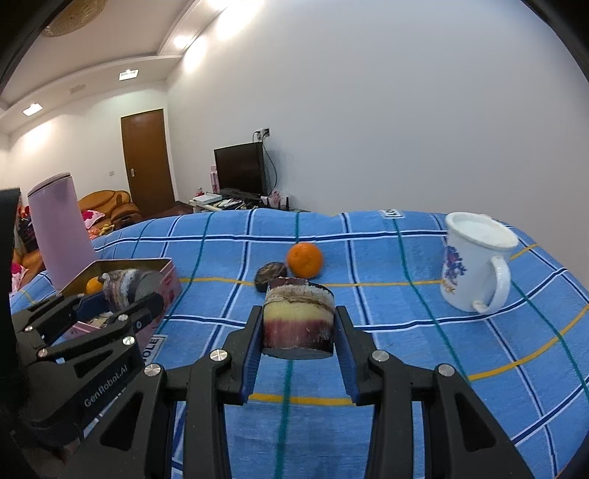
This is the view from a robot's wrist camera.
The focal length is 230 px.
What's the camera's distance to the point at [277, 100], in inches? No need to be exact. ~57 in
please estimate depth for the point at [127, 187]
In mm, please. ~3169 mm
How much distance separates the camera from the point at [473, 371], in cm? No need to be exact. ~14 cm
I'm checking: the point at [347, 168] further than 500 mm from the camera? yes
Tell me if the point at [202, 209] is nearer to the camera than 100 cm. no
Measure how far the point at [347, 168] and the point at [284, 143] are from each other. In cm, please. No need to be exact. ~58 cm
